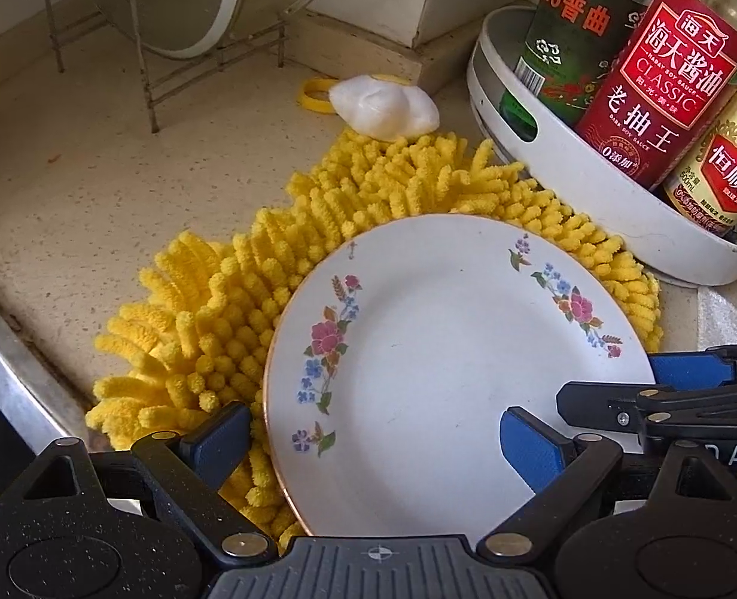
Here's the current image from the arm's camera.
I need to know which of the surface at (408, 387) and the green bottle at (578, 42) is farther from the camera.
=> The green bottle at (578, 42).
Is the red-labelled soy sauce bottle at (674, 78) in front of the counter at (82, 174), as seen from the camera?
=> Yes.
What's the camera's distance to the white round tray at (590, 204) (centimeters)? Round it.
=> 23 centimeters.
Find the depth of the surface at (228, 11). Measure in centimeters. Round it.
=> 19 centimeters.
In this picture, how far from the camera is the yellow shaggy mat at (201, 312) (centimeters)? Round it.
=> 15 centimeters.
